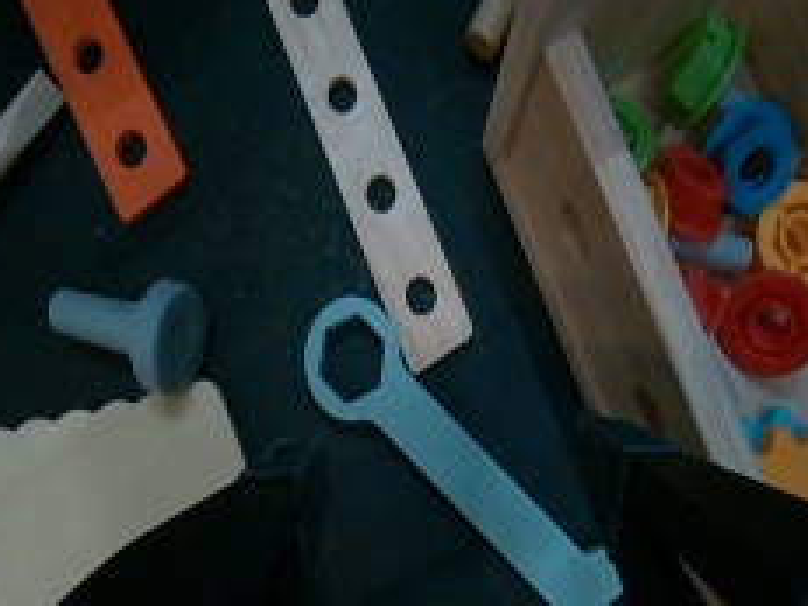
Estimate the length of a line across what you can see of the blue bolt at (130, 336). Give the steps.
True size ≈ 5.4 cm
Edge pixels: (61, 336), (204, 336)
Size in pixels = 204 − 61 = 143 px
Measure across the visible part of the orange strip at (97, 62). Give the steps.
True size ≈ 3.0 cm
Edge pixels: (58, 80), (128, 48)
Size in pixels = √((128 − 58)² + (80 − 48)²) = 77 px
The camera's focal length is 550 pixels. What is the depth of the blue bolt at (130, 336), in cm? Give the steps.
Distance from the camera = focal length × true size / size in pixels = 550 × 5.4 / 143 = 20.8 cm
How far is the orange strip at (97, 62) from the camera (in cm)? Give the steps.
Distance from the camera = focal length × true size / size in pixels = 550 × 3.0 / 77 = 21.4 cm
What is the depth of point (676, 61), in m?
0.20
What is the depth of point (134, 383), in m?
0.22
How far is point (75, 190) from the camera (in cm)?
22.1
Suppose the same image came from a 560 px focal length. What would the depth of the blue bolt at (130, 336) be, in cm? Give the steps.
Distance from the camera = focal length × true size / size in pixels = 560 × 5.4 / 143 = 21.1 cm
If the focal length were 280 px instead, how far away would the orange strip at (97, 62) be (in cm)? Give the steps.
Distance from the camera = focal length × true size / size in pixels = 280 × 3.0 / 77 = 10.9 cm
